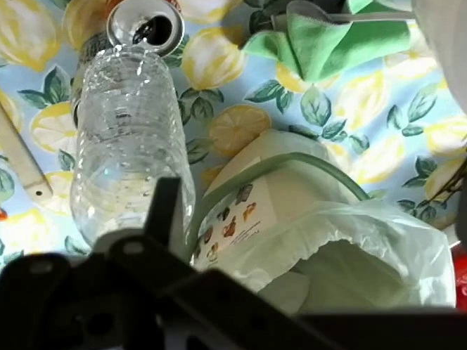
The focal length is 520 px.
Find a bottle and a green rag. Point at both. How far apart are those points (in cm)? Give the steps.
Bottle: at (131, 144), depth ≈ 28.3 cm
Green rag: at (322, 48), depth ≈ 51.9 cm
Gap across the image ≈ 17.4 cm
Depth gap = 51.9 - 28.3 = 23.6 cm
Total distance = √(gap across the image² + depth gap²) = √(17.4² + 23.6²) = 29.3 cm
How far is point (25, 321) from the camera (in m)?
0.091
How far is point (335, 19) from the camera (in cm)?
50.5
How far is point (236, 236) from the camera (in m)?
0.533
